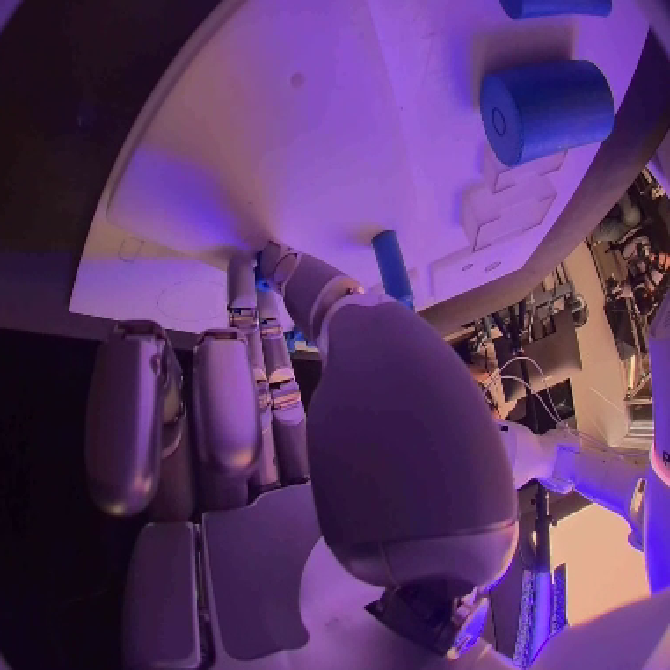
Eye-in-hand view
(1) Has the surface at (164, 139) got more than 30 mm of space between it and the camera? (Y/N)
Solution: Y
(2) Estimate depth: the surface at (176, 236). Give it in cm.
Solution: Approximately 10.1 cm
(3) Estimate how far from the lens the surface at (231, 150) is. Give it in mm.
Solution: Approximately 77 mm
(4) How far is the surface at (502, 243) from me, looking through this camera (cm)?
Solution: Approximately 20.2 cm
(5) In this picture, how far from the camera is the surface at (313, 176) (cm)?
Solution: Approximately 10.4 cm
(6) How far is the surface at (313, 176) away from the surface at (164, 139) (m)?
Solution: Approximately 0.067 m
